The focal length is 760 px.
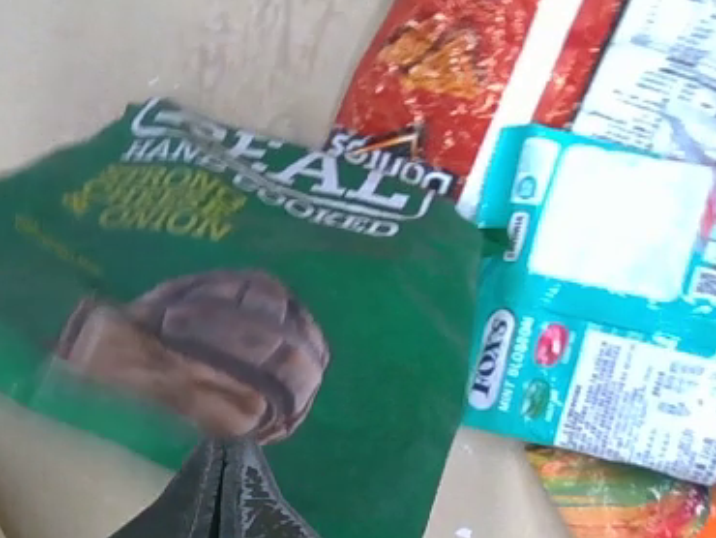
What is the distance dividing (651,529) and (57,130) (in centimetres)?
32.8

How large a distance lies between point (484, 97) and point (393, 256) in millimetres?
114

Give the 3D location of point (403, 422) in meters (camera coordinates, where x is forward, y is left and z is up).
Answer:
(0.213, -0.012, -0.043)

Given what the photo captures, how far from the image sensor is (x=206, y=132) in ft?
1.130

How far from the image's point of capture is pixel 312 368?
0.728 feet

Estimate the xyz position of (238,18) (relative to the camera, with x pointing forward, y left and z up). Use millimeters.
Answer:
(380, 60, 124)

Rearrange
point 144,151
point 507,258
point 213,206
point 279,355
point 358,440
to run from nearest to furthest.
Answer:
point 358,440, point 279,355, point 213,206, point 144,151, point 507,258

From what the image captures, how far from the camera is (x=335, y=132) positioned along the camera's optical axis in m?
0.361

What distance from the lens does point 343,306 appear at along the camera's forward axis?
249 millimetres

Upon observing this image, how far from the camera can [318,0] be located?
382 millimetres

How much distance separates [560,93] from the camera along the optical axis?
352mm

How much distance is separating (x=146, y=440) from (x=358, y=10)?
26.5 centimetres

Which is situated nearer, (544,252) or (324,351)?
(324,351)

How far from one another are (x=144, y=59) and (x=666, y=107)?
0.243 m

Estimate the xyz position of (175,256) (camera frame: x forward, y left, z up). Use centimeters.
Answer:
(25.3, 6.3, 0.4)

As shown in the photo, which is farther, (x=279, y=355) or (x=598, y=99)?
(x=598, y=99)

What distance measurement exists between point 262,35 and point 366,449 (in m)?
0.247

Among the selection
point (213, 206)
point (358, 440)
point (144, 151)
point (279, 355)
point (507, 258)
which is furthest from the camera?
point (507, 258)

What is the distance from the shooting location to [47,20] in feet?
1.248

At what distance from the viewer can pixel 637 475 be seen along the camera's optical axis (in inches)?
12.66

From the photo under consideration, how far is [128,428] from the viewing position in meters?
0.186

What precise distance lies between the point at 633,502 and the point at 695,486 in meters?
0.024
